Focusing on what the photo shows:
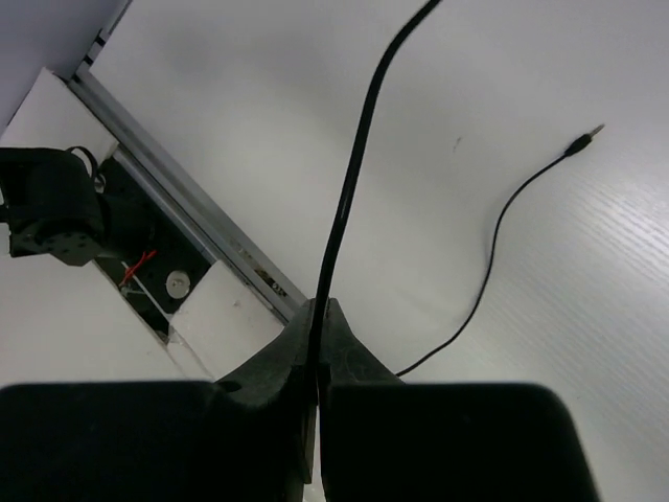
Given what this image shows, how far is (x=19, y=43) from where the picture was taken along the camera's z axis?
1.629 feet

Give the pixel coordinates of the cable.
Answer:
[353, 178]

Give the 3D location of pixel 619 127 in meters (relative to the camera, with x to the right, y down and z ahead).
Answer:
(0.204, -0.092, 0.295)

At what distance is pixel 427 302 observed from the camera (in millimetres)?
336

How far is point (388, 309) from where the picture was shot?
34.8 cm

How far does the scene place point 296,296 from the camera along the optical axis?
382mm

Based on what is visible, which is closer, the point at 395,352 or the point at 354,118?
the point at 395,352

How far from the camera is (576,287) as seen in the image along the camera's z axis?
11.69 inches

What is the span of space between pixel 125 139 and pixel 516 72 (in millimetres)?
421

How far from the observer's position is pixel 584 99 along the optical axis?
0.30 m

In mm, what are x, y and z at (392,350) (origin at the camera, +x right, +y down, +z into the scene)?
(46, 80, 344)

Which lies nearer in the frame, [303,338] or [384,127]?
[303,338]

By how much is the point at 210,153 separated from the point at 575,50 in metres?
0.34

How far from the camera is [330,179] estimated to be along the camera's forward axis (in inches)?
14.87

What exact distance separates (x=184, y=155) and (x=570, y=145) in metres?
0.37

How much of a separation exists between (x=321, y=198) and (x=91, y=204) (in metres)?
0.20

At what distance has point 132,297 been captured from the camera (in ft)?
1.50

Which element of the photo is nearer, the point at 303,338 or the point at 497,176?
the point at 303,338
